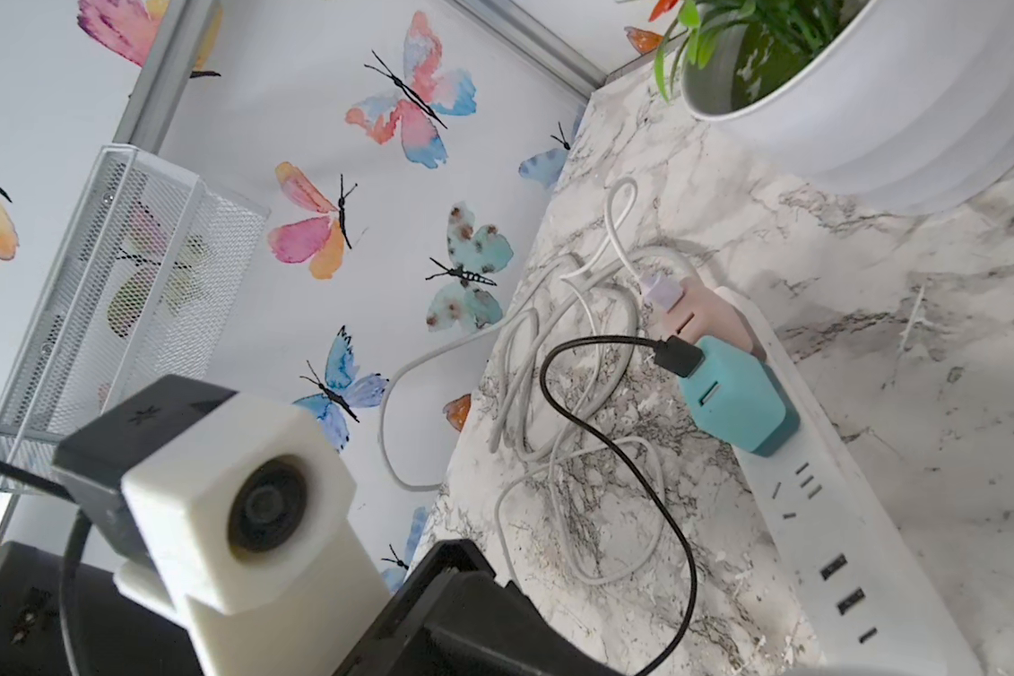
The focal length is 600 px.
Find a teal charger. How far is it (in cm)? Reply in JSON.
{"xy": [733, 408], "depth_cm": 25.7}
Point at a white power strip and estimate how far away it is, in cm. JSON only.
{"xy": [839, 528], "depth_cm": 24.0}
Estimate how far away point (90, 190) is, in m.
0.53
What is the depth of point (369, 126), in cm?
68.7
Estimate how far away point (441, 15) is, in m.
0.70
